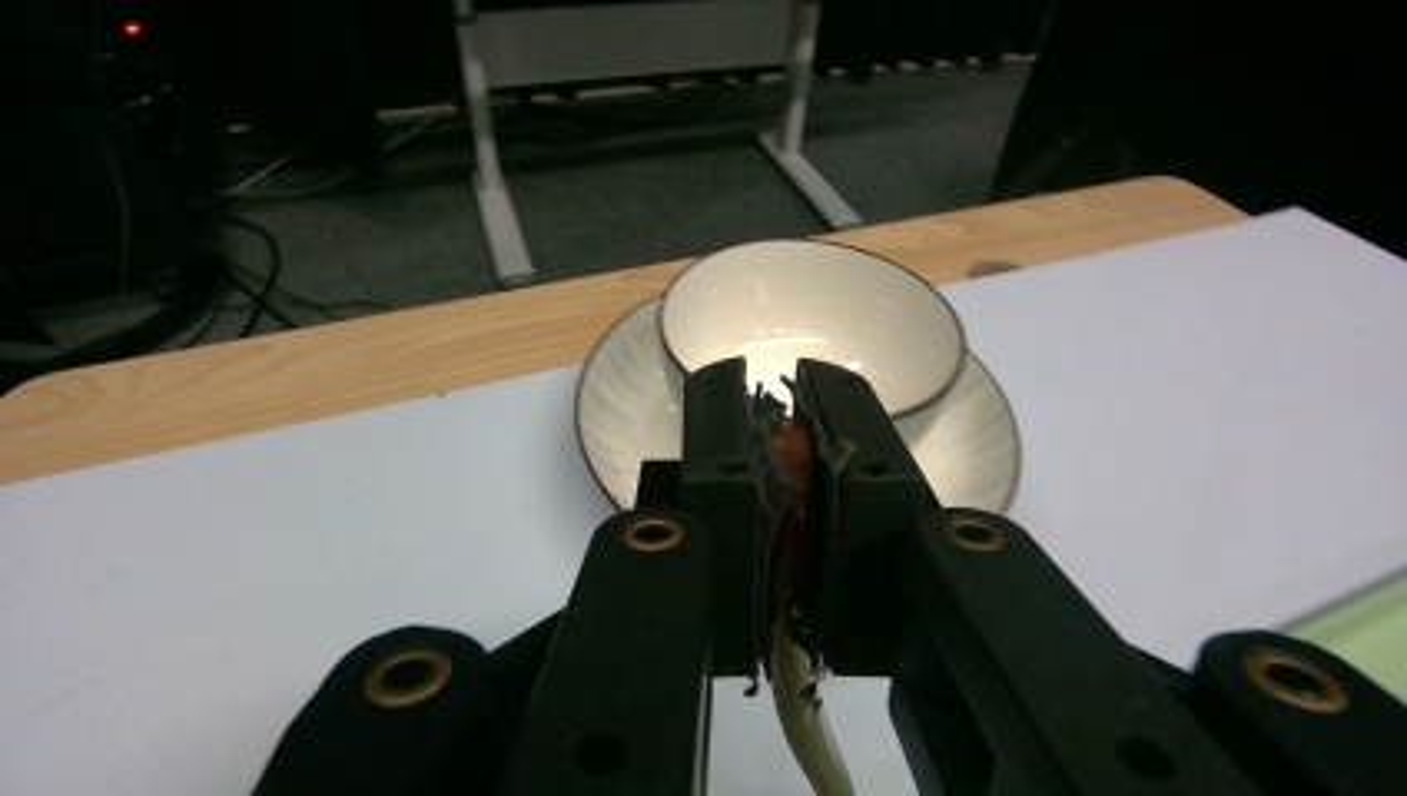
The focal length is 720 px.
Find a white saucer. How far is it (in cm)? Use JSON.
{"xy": [960, 436], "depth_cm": 30.3}
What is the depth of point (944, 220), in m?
0.51
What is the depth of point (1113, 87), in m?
1.31
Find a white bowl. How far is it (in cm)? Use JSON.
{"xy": [774, 303], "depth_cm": 30.9}
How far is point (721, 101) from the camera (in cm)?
209.6
